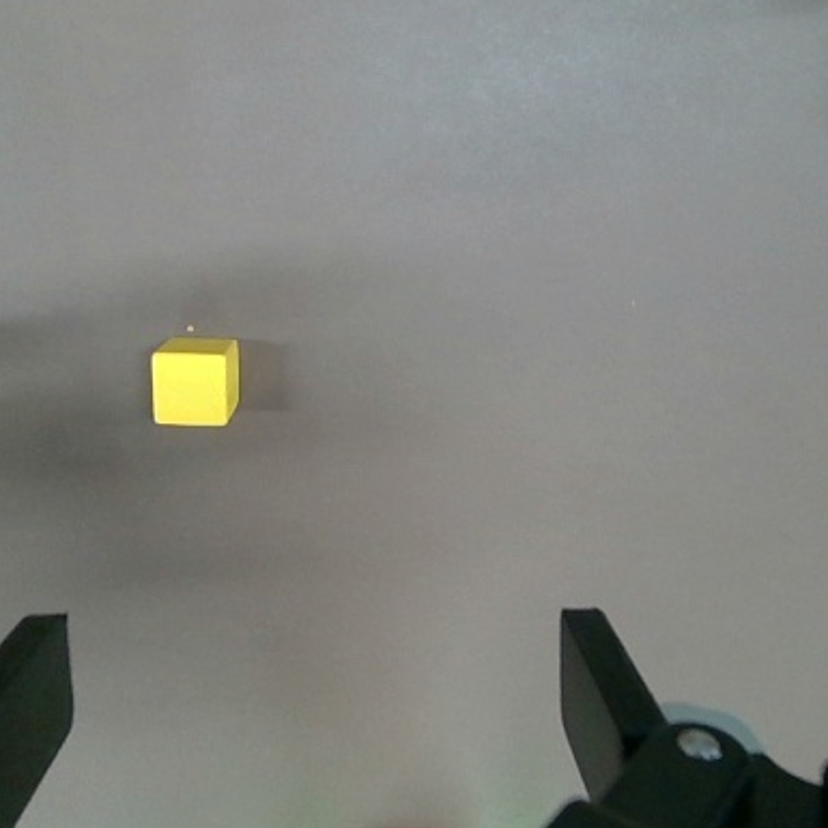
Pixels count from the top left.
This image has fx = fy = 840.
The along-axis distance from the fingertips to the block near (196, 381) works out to 377 millimetres.
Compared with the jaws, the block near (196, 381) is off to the left.
